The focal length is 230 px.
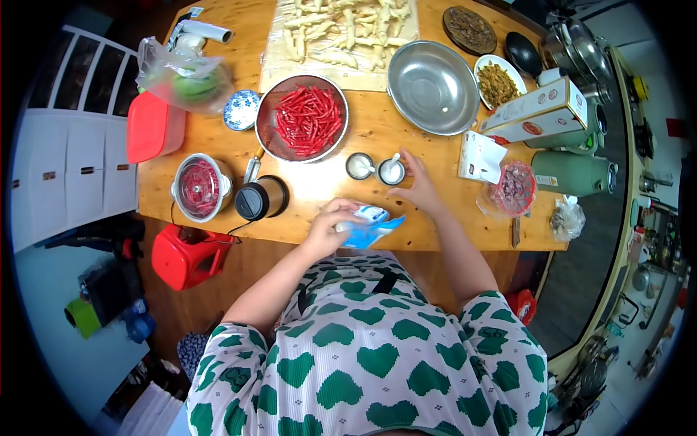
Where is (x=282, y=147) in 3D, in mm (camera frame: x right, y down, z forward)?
(-185, -153, 534)

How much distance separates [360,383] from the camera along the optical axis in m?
0.183

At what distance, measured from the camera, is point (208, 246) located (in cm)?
107.0

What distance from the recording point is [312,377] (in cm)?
17.9

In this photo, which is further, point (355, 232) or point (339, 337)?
point (355, 232)

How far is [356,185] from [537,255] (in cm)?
192.9

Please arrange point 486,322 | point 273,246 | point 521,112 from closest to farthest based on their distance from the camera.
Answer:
point 486,322, point 521,112, point 273,246

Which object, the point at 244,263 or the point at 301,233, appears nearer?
the point at 301,233

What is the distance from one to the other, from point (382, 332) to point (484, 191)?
0.519 m

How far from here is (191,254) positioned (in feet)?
3.128

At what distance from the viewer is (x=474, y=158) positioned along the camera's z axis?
521 mm

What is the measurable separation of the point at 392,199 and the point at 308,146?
0.836 ft

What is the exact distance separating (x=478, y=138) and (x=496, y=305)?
1.378 feet

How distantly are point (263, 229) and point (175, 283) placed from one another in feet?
2.995

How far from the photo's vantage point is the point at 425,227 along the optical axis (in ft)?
1.942

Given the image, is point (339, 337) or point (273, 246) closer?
point (339, 337)

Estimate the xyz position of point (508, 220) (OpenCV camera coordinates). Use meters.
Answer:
(0.493, 0.041, 0.602)

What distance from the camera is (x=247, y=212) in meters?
0.439

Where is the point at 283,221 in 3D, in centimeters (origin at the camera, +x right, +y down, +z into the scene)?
(-19.5, 3.7, 58.9)

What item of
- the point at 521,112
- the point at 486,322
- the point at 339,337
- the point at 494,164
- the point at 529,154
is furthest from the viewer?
the point at 529,154

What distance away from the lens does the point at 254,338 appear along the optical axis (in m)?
0.299

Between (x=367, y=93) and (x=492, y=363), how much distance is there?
0.613 metres

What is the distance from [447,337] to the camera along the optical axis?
0.797 feet
